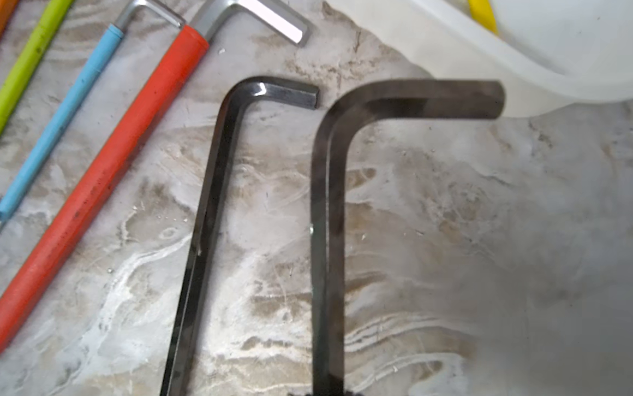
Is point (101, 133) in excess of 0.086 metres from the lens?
yes
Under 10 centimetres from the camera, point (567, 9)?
no
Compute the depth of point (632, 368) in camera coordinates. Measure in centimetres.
17.1 centimetres
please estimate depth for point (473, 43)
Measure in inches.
4.9 inches
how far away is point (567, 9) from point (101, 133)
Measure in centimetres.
24.4 centimetres
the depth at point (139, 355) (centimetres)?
18.7 centimetres
